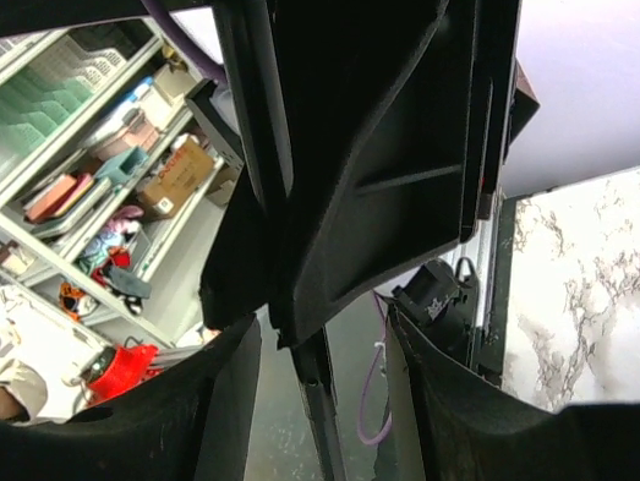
Given the point at (x=258, y=293) and the point at (x=468, y=81), return the one farther from the camera.
(A) the point at (x=468, y=81)
(B) the point at (x=258, y=293)

(A)

Given the point at (x=448, y=124) and the point at (x=455, y=266), return the one farther from the camera.
(A) the point at (x=448, y=124)
(B) the point at (x=455, y=266)

(B)

Given the point at (x=202, y=175) and the point at (x=318, y=245), return the one farther from the camera.
(A) the point at (x=202, y=175)
(B) the point at (x=318, y=245)

(A)

what is distance of the point at (x=186, y=250) to the camera
(A) 190.9 centimetres
(B) 273.6 centimetres

(B)

How long would a straight line from the point at (x=455, y=266) to the point at (x=318, y=245) be?
(A) 66.6 centimetres
(B) 31.6 centimetres
(C) 7.1 centimetres
(D) 15.0 centimetres

(A)

Next, the distance between the point at (x=186, y=250) and the point at (x=258, y=293).
(A) 402.8 centimetres
(B) 186.7 centimetres
(C) 274.3 centimetres

(C)

